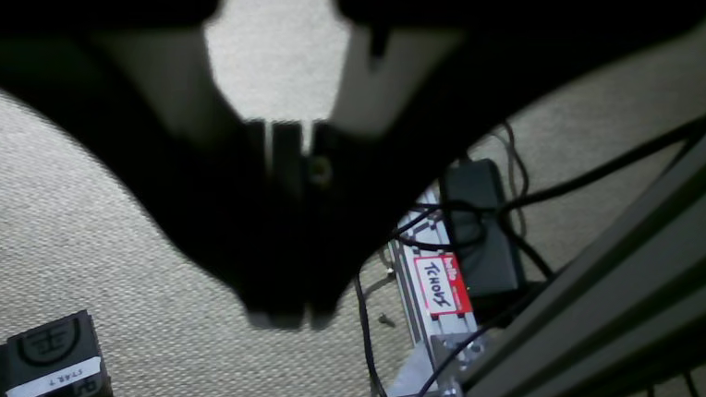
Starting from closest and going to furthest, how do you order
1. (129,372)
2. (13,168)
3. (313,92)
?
1. (129,372)
2. (13,168)
3. (313,92)

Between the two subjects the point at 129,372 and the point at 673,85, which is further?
the point at 673,85

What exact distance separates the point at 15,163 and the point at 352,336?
1.695ft

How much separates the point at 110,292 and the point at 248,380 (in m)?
0.202

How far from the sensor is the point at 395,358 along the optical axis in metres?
0.581

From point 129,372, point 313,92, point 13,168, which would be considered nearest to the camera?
point 129,372

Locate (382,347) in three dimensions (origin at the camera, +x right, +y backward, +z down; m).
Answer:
(0.036, -0.587, 0.179)

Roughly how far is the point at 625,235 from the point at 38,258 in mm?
604

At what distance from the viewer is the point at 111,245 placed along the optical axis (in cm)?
59.2

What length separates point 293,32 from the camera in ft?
2.733

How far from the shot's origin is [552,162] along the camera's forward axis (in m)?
0.775

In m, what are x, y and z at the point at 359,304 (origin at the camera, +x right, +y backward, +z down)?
(0.008, -0.614, 0.133)

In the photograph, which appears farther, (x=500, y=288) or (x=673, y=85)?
(x=673, y=85)

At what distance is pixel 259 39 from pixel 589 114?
1.731 ft

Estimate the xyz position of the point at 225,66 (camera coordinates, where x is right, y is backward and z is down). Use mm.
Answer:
(-199, -765, -205)

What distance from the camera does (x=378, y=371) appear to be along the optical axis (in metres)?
0.567

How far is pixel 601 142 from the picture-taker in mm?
814

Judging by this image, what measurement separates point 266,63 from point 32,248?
1.440 feet

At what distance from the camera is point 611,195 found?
77.5 cm

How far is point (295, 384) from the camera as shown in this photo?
541 millimetres

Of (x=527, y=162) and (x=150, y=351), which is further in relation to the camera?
(x=527, y=162)

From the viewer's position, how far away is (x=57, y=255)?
569 millimetres

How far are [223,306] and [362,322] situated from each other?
0.173 meters
